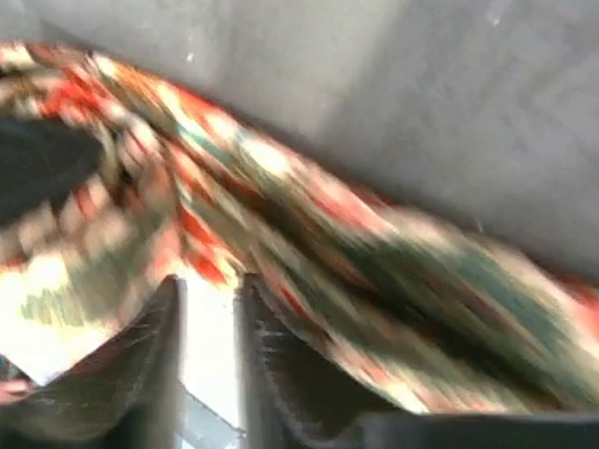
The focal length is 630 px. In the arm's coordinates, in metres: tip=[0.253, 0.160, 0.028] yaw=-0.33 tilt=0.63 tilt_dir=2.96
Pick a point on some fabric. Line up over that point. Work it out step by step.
Fabric: pixel (430, 312)
Spot straight below the gripper: (229, 264)
Gap right in the picture ≈ 0.045 m
Gap up in the picture ≈ 0.030 m (as if seen from straight overhead; perspective puts the point's pixel below the landing spot)
Picture right, in the arm's axes = (cos(yaw), sin(yaw)) = (cos(-0.33), sin(-0.33)) = (0.946, -0.324)
Picture up, in the arm's axes = (-sin(yaw), cos(yaw)) = (0.324, 0.946)
Move = gap right × picture right + gap up × picture up = 0.045 × (0.946, -0.324) + 0.030 × (0.324, 0.946) = (0.052, 0.014) m
Target = tip + move = (0.253, 0.160) + (0.052, 0.014) = (0.305, 0.174) m
Length of the move = √(0.052² + 0.014²) = 0.054 m
Already lined up (within 0.02 m)? 0.054 ≥ 0.02, so no
